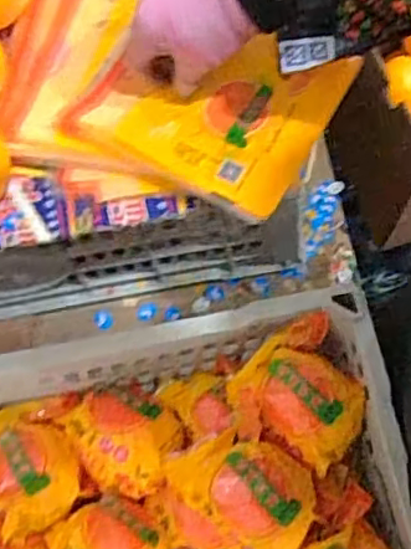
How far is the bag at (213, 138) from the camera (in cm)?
57.5
